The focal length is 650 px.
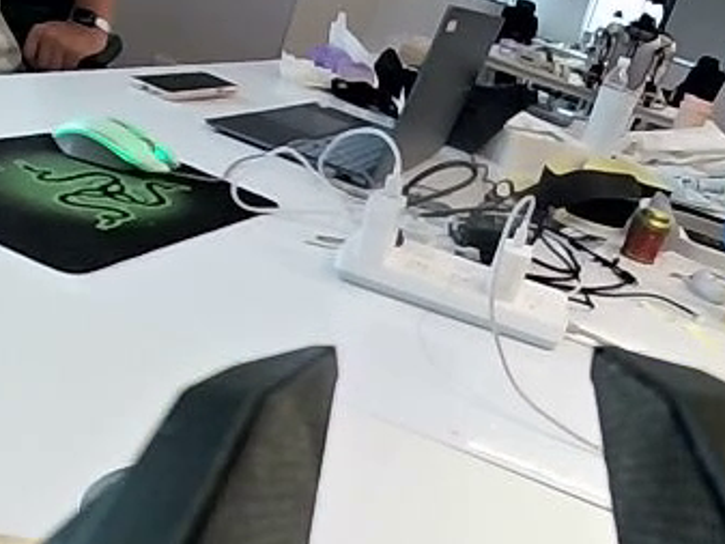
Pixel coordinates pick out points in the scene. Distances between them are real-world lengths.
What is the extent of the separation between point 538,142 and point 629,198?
0.815 ft

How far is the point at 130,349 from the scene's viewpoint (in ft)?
1.418

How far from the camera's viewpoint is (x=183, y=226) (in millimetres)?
630

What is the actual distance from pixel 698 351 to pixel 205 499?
27.06 inches

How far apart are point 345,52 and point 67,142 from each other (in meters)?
0.801

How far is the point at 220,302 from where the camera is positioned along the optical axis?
51.7cm

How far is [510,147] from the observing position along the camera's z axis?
1191mm

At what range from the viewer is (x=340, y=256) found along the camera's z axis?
607 mm

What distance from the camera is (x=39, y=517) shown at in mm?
298

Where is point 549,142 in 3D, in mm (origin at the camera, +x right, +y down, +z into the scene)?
(346, -237, 1200)

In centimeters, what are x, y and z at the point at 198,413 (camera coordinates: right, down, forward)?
(-1.8, 1.6, 7.3)

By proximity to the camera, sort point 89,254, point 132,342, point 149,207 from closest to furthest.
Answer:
point 132,342, point 89,254, point 149,207

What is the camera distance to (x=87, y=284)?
1.627 feet

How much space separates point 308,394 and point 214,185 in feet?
2.230

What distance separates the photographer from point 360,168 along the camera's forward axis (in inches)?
35.69

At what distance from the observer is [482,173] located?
111.4 cm

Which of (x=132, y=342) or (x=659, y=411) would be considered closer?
(x=659, y=411)

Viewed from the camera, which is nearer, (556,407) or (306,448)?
(306,448)

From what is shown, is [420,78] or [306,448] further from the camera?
[420,78]

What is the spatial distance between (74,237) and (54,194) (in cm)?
8.6

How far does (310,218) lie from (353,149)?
0.290m

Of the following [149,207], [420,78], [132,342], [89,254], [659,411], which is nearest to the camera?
[659,411]

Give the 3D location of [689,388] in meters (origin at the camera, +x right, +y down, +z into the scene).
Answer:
(0.038, 0.013, 0.072)
